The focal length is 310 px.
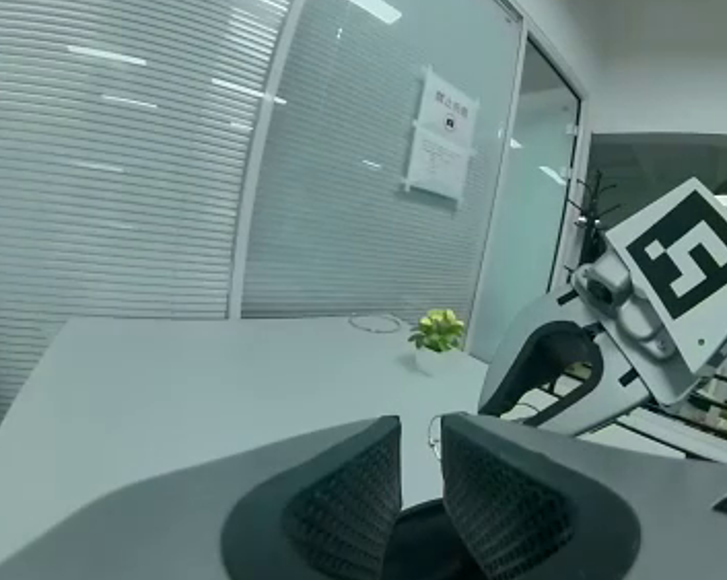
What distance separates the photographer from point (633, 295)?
13.3 centimetres

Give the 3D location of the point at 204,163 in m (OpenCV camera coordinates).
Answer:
(-0.417, -0.317, 0.745)

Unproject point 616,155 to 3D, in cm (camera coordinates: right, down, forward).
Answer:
(194.2, -105.2, 179.2)

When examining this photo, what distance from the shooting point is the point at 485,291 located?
154.4cm

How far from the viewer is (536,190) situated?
5.234ft

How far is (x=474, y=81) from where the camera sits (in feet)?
3.594

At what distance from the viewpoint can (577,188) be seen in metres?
1.768

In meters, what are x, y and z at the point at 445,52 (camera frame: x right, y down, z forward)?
(0.291, -0.934, 0.991)

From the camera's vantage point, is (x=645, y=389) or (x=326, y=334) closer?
(x=645, y=389)

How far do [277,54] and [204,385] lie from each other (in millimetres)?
839

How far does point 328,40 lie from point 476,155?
0.760 metres

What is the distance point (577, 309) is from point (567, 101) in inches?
88.96

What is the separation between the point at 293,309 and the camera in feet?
3.222

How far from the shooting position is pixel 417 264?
1192 mm

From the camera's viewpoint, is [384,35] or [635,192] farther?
[635,192]

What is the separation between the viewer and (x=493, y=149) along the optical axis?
125.3 centimetres

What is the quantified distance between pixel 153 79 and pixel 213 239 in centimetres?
43.5

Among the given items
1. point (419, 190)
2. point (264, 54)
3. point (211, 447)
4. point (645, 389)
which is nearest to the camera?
point (645, 389)

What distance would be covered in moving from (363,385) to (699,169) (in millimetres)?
2857

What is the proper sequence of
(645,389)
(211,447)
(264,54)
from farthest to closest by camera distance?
1. (264,54)
2. (211,447)
3. (645,389)

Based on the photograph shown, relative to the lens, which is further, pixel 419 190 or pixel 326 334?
pixel 419 190

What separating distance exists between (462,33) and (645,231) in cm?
137.3

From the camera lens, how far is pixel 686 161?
4.770ft
